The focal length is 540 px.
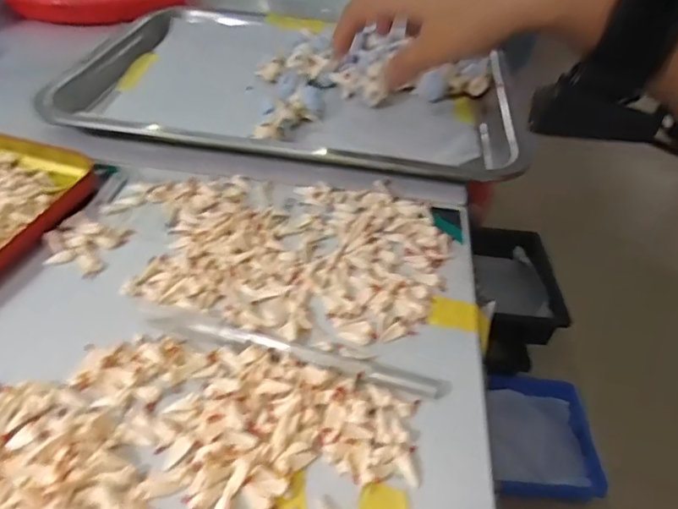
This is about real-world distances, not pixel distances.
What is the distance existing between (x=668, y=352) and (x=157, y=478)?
166.3 centimetres

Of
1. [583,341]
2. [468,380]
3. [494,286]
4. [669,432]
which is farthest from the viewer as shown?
[583,341]

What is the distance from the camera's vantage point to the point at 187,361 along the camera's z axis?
0.242 meters

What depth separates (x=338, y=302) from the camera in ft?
0.906

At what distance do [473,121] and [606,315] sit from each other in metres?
1.360

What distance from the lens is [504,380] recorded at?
1.123 meters

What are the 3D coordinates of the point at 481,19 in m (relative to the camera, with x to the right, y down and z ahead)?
(0.082, -0.136, 0.310)

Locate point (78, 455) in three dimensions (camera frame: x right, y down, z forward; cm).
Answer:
(-9.7, 7.5, 20.1)

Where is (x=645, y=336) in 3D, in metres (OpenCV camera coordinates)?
(0.885, 0.238, 1.550)

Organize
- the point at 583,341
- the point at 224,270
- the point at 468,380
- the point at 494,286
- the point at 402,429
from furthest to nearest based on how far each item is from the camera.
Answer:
1. the point at 583,341
2. the point at 494,286
3. the point at 224,270
4. the point at 468,380
5. the point at 402,429

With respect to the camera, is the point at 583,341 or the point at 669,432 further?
the point at 583,341

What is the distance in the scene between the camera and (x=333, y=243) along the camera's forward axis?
31.6cm

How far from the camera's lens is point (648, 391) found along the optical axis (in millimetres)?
1505

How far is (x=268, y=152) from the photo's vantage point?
35.8 cm

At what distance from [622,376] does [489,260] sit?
0.598 metres

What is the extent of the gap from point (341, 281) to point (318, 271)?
0.047 feet

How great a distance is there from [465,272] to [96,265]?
201mm

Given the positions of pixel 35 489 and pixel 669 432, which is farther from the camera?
pixel 669 432

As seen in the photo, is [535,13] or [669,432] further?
[669,432]

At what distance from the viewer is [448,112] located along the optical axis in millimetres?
455

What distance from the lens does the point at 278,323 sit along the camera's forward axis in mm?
262

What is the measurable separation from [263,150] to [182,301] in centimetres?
13.1

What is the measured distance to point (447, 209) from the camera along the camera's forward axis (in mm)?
355
